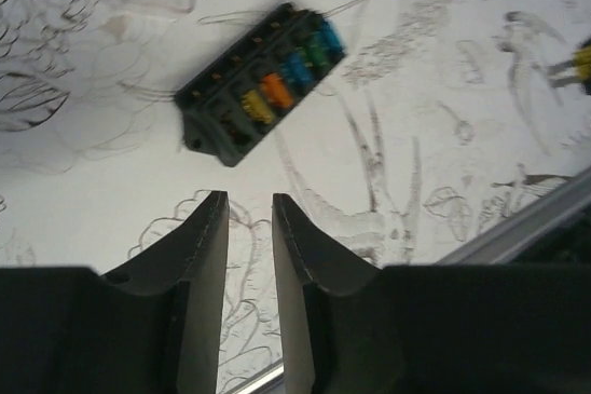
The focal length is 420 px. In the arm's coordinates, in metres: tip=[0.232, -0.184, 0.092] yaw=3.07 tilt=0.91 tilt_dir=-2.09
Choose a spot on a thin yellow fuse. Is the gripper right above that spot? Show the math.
Thin yellow fuse: pixel (255, 105)
Going straight down, the gripper lands at: (160, 169)
Error right in the picture ≈ 0.040 m
Error up in the picture ≈ 0.034 m
Picture right, in the arm's axes = (cos(yaw), sin(yaw)) = (cos(3.07), sin(3.07)) = (-0.997, 0.072)
Picture up, in the arm's axes = (-sin(yaw), cos(yaw)) = (-0.072, -0.997)
Move = error right * picture right + error up * picture up = 0.040 * (-0.997, 0.072) + 0.034 * (-0.072, -0.997) = (-0.042, -0.031) m
Target = tip + move = (0.232, -0.184) + (-0.042, -0.031) = (0.190, -0.215) m
Distance to move = sqrt((-0.042)^2 + (-0.031)^2) = 0.052 m
Lined up (within 0.02 m)? 0.052 >= 0.02, so no
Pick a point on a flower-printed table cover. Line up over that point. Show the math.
Flower-printed table cover: pixel (49, 158)
Going straight down, the gripper lands at: (160, 169)
Error right in the picture ≈ -0.055 m
Error up in the picture ≈ 0.009 m
Picture right, in the arm's axes = (cos(yaw), sin(yaw)) = (cos(3.07), sin(3.07)) = (-0.997, 0.072)
Picture up, in the arm's axes = (-sin(yaw), cos(yaw)) = (-0.072, -0.997)
Move = error right * picture right + error up * picture up = -0.055 * (-0.997, 0.072) + 0.009 * (-0.072, -0.997) = (0.054, -0.013) m
Target = tip + move = (0.232, -0.184) + (0.054, -0.013) = (0.286, -0.197) m
Distance to move = sqrt(0.054^2 + (-0.013)^2) = 0.056 m
Lined up to begin with (within 0.02 m)? 0.056 >= 0.02, so no
